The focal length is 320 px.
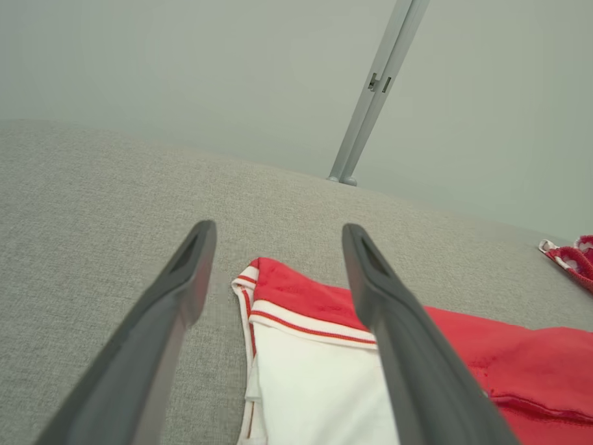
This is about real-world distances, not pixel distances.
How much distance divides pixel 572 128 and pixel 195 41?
3.112 ft

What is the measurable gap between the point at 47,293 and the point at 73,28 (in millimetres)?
623

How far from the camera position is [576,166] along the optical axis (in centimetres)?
91.5

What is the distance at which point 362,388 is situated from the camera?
198 mm

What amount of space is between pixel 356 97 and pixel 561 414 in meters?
0.637

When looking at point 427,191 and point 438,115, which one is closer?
point 438,115

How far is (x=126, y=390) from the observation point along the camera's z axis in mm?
55

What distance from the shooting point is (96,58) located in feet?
1.946

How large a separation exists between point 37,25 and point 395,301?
0.809 meters

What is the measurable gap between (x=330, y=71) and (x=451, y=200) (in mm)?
511

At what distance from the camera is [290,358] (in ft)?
0.666

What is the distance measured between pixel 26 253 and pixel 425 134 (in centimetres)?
81.2

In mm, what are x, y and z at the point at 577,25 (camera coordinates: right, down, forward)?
(615, -431, 698)

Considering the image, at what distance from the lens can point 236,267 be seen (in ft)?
0.852

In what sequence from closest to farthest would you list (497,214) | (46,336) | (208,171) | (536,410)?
(46,336), (536,410), (208,171), (497,214)

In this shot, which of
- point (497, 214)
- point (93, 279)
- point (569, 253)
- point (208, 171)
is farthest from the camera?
point (497, 214)

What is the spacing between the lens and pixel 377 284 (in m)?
0.081

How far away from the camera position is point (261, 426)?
0.572 ft

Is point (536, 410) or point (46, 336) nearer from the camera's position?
point (46, 336)

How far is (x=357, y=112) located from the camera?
73.3cm

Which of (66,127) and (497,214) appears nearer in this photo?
(66,127)

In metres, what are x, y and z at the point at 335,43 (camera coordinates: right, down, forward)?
(0.080, -0.366, 0.644)

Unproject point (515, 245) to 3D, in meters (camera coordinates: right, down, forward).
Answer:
(0.313, 0.033, 0.475)
